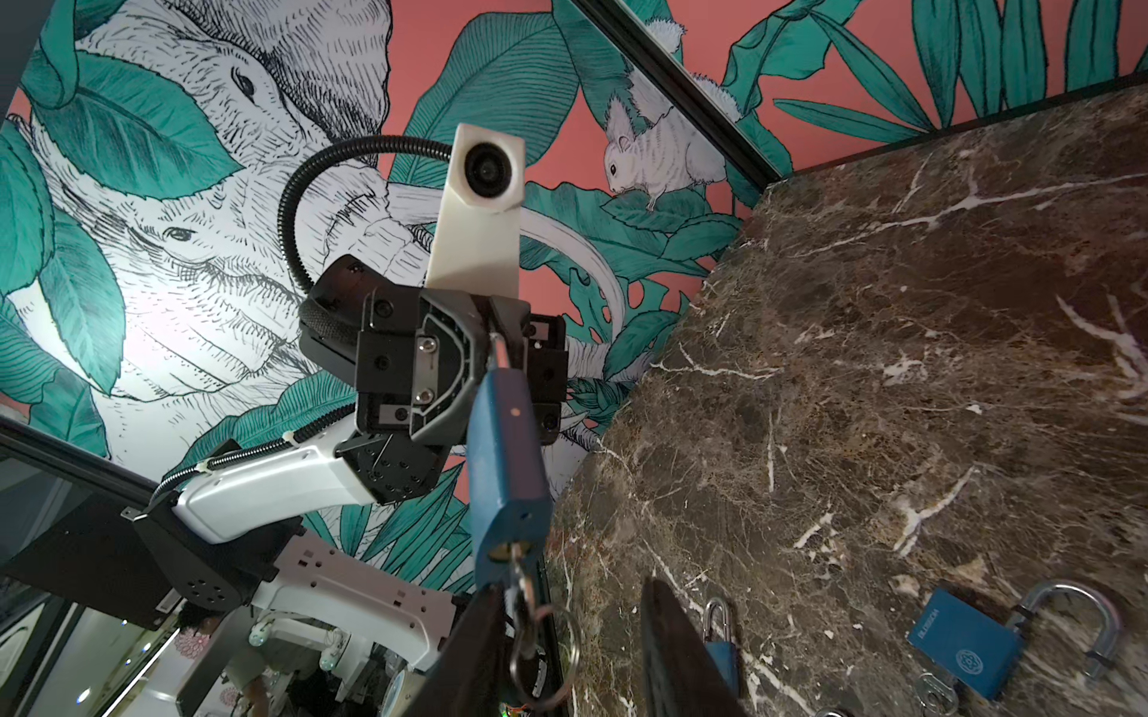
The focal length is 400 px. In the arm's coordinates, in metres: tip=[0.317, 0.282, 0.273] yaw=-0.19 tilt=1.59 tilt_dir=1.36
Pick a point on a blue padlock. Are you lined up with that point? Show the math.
Blue padlock: at (958, 636)
Going straight down, the gripper lands at: (564, 601)
Offset right in the image ≈ 0.037 m
Offset up in the image ≈ 0.072 m (as if seen from straight overhead; perspective puts the point's pixel below the landing spot)
Image right, in the arm's axes = (cos(yaw), sin(yaw)) = (cos(-0.19), sin(-0.19)) = (0.982, -0.189)
Image up, in the arm's axes = (-sin(yaw), cos(yaw)) = (0.189, 0.982)
Move = offset right × image right + offset up × image up = 0.037 × (0.982, -0.189) + 0.072 × (0.189, 0.982) = (0.050, 0.064) m
Goal = tip + move = (0.317, 0.282) + (0.050, 0.064) = (0.367, 0.346) m
Distance to move = √(0.050² + 0.064²) = 0.081 m
Lined up (within 0.02 m)? 0.081 ≥ 0.02, so no
